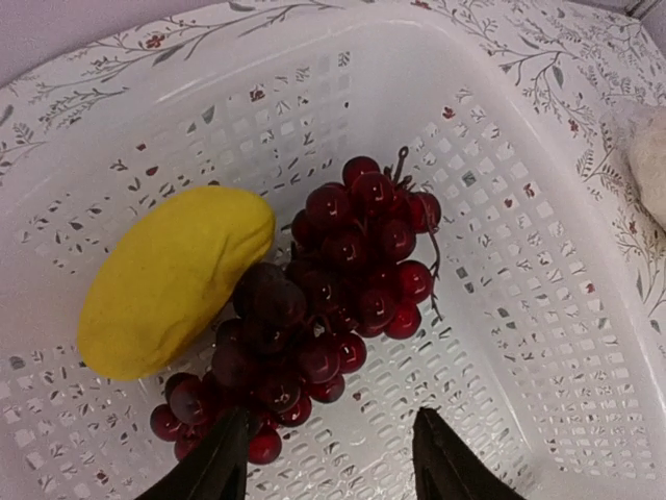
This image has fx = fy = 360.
(1) how far forward must the claw go to be level with the white slotted basket at [520, 208]
A. 162 millimetres
B. 76 millimetres
Solution: B
(2) How far forward, along the gripper's axis, is the yellow lemon at [172, 276] from the tips of the jaws?
A. 51 millimetres
B. 36 millimetres
Solution: A
(3) Am I to the right of the yellow lemon at [172, 276], meaning I should slide left?
A. Yes
B. No
Solution: A
(4) Lateral offset, tool tip to the white slotted basket at [520, 208]?
A. 86 millimetres left
B. 86 millimetres right
Solution: B
